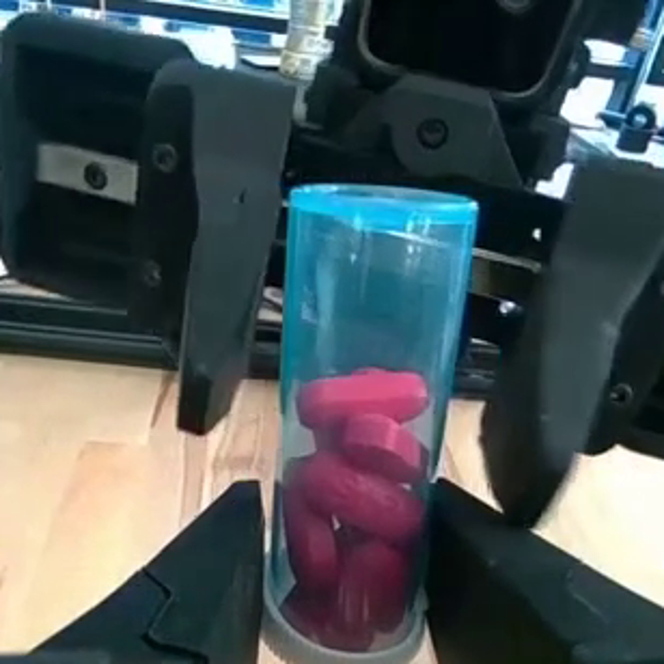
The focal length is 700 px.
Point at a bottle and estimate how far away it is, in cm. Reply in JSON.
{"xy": [378, 272], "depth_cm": 8.4}
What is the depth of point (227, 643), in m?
0.071
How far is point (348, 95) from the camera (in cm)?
14.7
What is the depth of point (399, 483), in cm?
9.1
